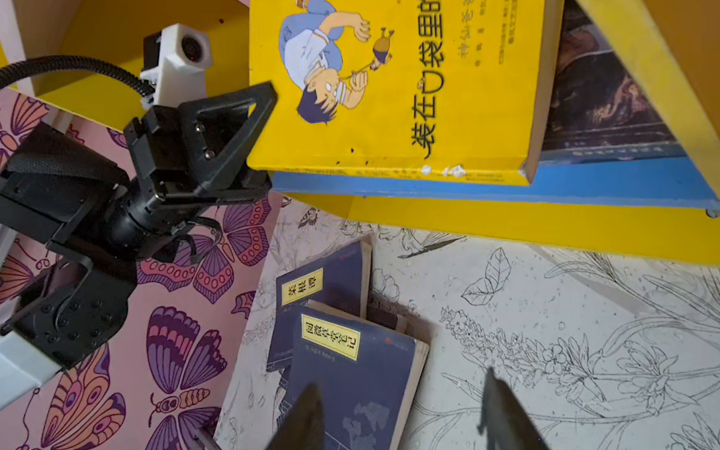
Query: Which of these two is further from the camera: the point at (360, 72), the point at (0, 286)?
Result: The point at (0, 286) is further away.
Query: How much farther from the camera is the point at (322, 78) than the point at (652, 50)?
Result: It's 15.5 centimeters farther away.
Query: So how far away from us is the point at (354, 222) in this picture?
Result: 63.7 centimeters from the camera.
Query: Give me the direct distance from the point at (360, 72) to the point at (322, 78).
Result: About 3.0 centimeters.
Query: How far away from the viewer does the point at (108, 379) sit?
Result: It's roughly 76.6 centimeters from the lens.
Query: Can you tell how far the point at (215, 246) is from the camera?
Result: I'd estimate 85.7 centimeters.
